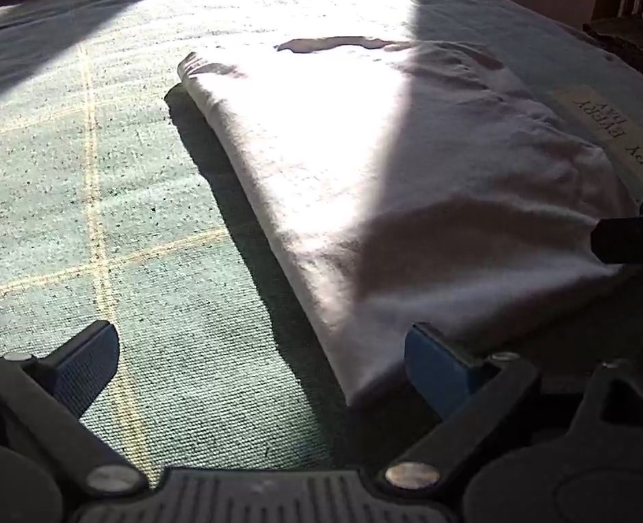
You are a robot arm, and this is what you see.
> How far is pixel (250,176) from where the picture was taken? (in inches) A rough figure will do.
about 10 inches
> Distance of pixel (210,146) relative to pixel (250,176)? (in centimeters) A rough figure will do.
about 5 centimeters
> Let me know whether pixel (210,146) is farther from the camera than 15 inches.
no
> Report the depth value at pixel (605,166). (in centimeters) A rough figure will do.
about 28 centimeters
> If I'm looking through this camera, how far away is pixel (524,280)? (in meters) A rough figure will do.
about 0.23 meters
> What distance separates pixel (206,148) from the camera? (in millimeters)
about 292 millimeters
